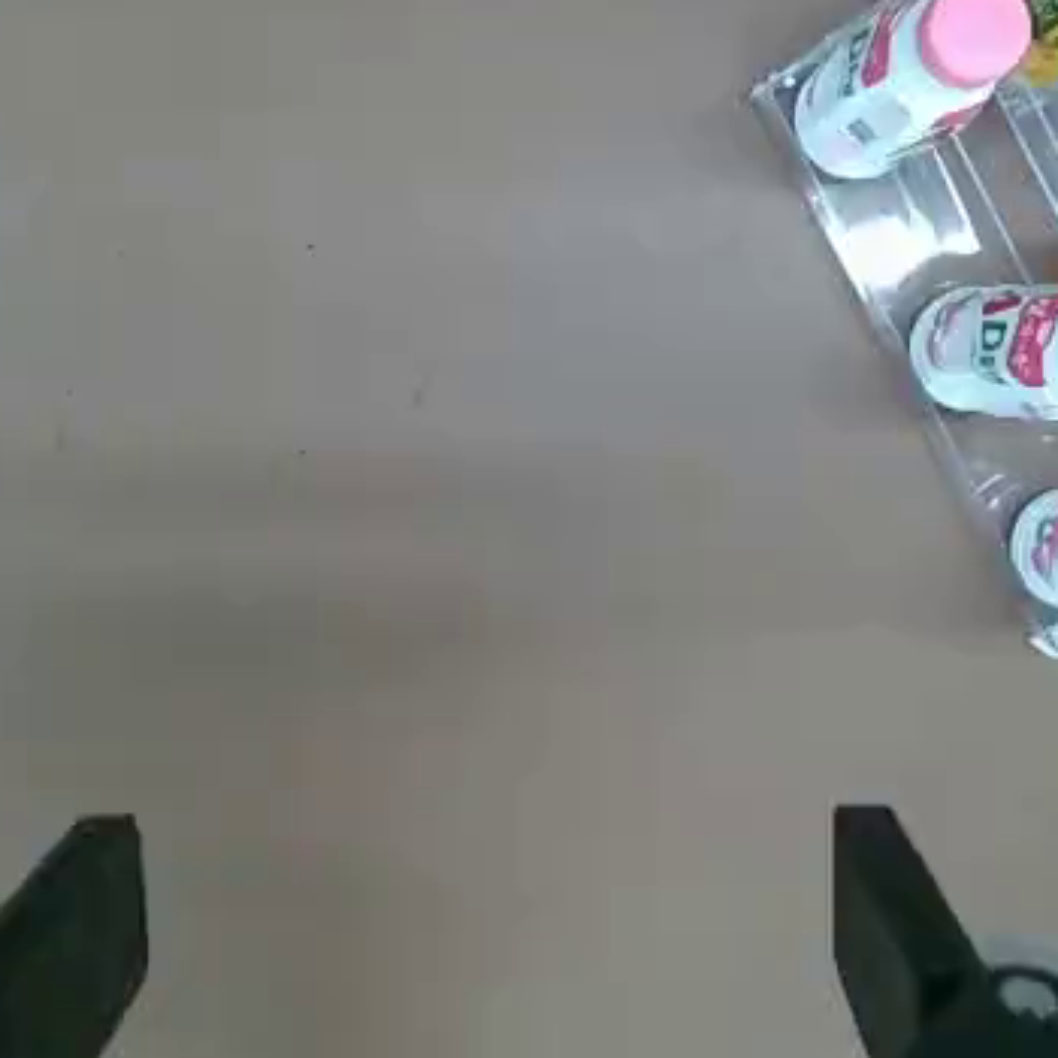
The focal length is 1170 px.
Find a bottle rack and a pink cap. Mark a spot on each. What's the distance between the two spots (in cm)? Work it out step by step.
Bottle rack: pixel (1038, 167), depth ≈ 62.5 cm
Pink cap: pixel (971, 40), depth ≈ 43.8 cm
Difference across the image ≈ 10.2 cm
Depth difference = 62.5 − 43.8 = 18.7 cm
Distance = √(difference across the image² + depth difference²) = √(10.2² + 18.7²) = 21.3 cm
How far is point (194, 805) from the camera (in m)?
0.66
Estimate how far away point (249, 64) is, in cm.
62.7
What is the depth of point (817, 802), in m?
0.66
